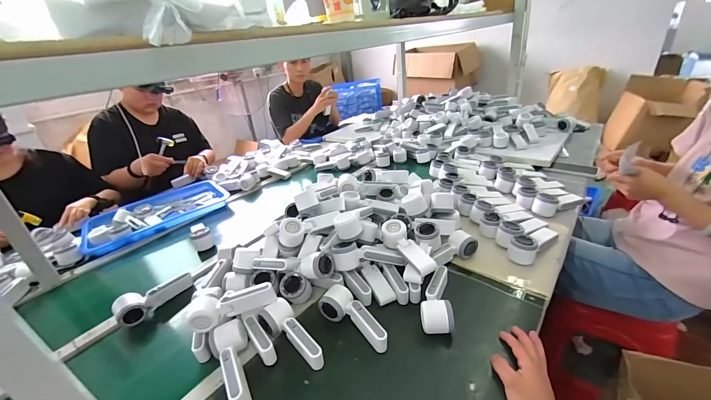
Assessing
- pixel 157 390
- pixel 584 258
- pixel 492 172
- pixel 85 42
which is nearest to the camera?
pixel 85 42

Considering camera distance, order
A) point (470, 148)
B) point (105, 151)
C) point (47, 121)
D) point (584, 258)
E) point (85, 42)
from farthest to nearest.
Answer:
point (47, 121)
point (105, 151)
point (470, 148)
point (584, 258)
point (85, 42)

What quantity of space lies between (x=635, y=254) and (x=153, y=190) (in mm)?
1808

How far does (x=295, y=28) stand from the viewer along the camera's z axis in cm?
56.0

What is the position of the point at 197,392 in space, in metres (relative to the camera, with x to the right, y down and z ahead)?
(-0.272, 0.332, 0.518)

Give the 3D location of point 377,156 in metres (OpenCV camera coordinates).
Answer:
(0.096, -0.194, 1.344)

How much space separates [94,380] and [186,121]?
1.46 metres

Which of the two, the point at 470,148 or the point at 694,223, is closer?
the point at 694,223

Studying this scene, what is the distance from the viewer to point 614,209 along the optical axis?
53.33 inches

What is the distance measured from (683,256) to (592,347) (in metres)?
0.74

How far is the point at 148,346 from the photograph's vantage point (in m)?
0.69

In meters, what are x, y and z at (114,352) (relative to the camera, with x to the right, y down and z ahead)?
(-0.536, 0.338, 0.668)

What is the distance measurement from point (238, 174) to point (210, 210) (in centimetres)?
28.6

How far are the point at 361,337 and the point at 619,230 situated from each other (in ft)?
2.83

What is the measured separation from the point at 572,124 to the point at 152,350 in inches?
66.10

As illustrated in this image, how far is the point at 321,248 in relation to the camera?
2.280 feet

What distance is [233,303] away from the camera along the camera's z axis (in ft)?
1.95

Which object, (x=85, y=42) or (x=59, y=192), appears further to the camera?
(x=59, y=192)

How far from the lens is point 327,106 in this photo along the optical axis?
1830mm

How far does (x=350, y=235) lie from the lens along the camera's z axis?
71.1 centimetres

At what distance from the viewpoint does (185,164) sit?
147.5cm

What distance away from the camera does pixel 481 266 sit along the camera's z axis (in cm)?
73.3

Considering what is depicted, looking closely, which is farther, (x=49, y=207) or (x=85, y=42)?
(x=49, y=207)
